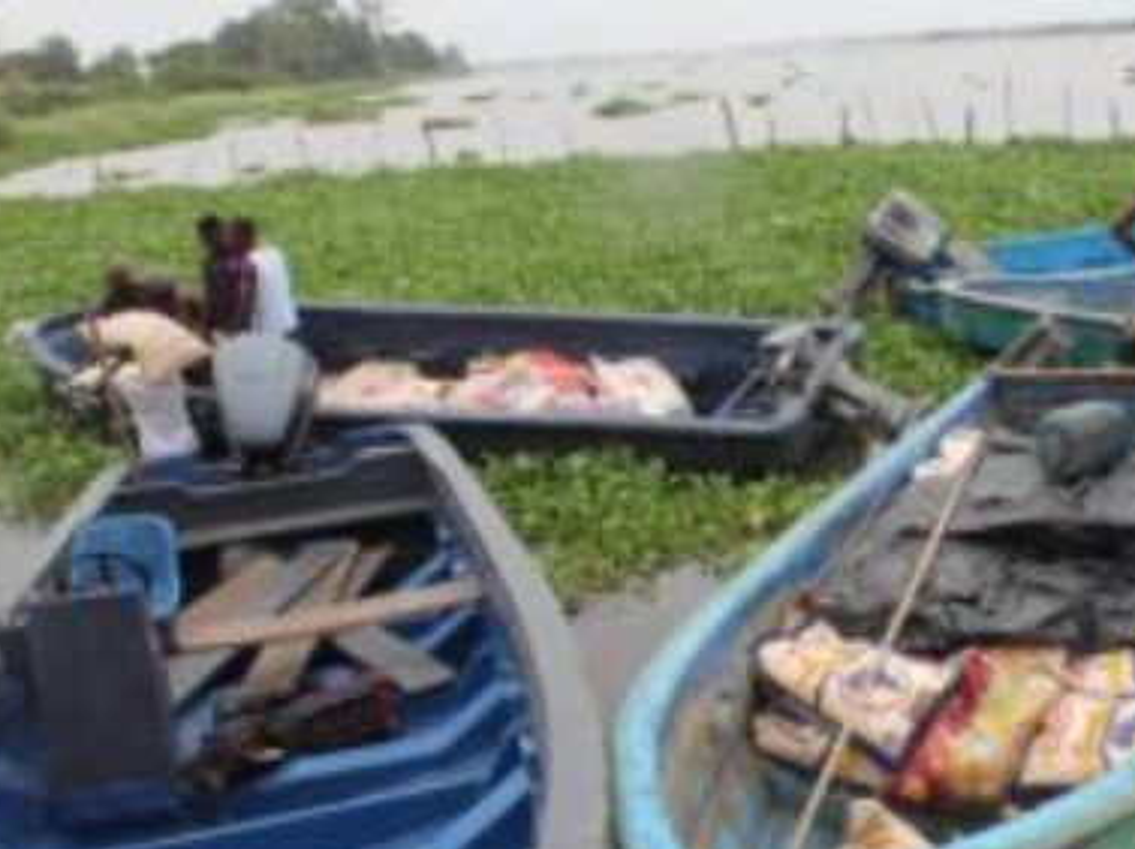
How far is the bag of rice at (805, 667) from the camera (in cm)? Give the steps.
Opposite edges: (756, 665), (868, 646)
True size ≈ 39.3 cm
Apparent size = √((868 - 756)² + (665 - 646)²) = 114 px
Focal length ≈ 1840 px
Depth = focal length × true size / apparent size = 1840 × 39.3 / 114 = 634.3 cm
